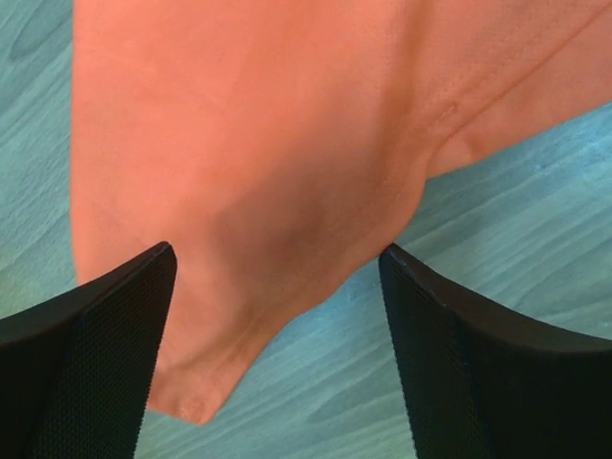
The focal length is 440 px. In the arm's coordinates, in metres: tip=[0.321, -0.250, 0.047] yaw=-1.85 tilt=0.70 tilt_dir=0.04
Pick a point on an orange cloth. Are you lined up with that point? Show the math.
Orange cloth: at (279, 77)
Where the gripper would land if lowered vertically: (297, 227)
Offset right in the image: about -0.007 m
Offset up in the image: about 0.059 m
Image right, in the arm's axes = (cos(yaw), sin(yaw)) = (cos(-1.85), sin(-1.85)) = (-0.276, -0.961)
Image up, in the arm's axes = (-sin(yaw), cos(yaw)) = (0.961, -0.276)
Move = offset right * image right + offset up * image up = -0.007 * (-0.276, -0.961) + 0.059 * (0.961, -0.276) = (0.059, -0.010) m
Target = tip + move = (0.321, -0.250) + (0.059, -0.010) = (0.380, -0.260) m
Length of the move = sqrt(0.059^2 + (-0.010)^2) = 0.060 m
Lined up (within 0.02 m)? 0.060 >= 0.02, so no
